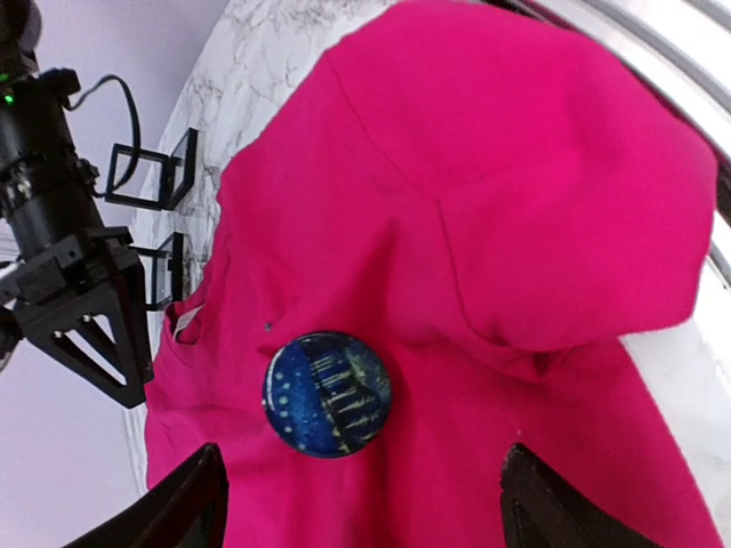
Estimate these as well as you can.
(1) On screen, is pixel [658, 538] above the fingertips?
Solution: no
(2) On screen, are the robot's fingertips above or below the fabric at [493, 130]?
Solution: below
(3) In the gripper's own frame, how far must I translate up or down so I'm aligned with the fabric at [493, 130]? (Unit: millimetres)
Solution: 78 millimetres up
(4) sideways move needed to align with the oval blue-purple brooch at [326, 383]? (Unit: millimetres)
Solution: 12 millimetres left
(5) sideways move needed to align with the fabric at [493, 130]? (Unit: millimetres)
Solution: 46 millimetres right
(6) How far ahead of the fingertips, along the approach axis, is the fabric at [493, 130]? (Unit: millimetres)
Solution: 73 millimetres
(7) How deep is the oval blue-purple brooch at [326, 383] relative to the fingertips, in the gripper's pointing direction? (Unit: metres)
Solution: 0.032 metres
